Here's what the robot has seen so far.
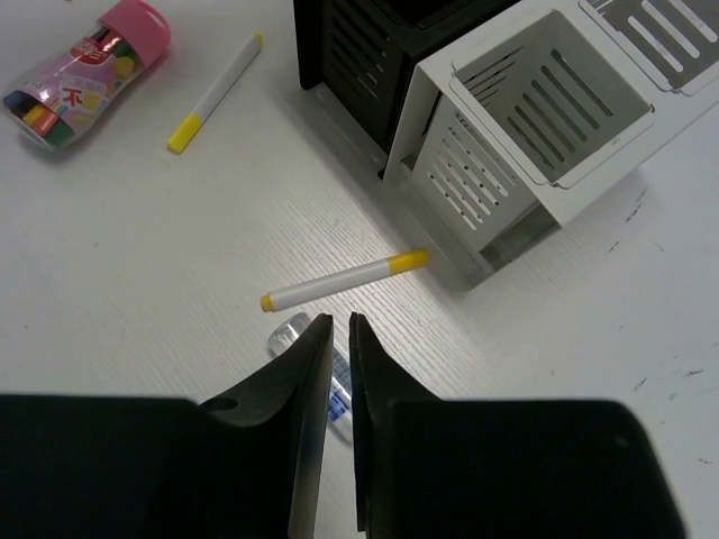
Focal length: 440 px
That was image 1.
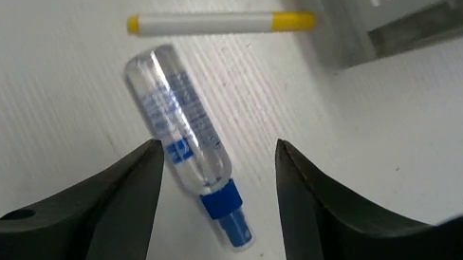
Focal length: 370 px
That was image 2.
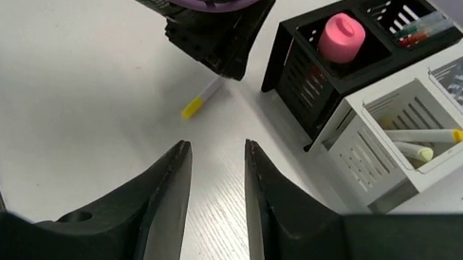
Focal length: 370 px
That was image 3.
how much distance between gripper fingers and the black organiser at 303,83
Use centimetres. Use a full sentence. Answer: Measured from the fingertips, the black organiser at 303,83 is 29.6 cm away.
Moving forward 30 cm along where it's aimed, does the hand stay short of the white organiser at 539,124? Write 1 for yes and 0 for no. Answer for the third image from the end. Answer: 0
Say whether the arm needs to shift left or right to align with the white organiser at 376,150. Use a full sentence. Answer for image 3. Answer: Horizontally, the white organiser at 376,150 is offset from the gripper to the right.
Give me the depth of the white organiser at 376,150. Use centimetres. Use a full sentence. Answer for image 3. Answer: From the lens, the white organiser at 376,150 is about 35.6 cm away.
